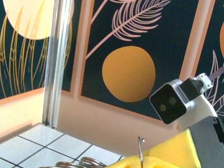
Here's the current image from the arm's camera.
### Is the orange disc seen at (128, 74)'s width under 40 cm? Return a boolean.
True

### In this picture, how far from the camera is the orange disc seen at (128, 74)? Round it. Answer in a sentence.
The distance from the camera to the orange disc seen at (128, 74) is 71 cm.

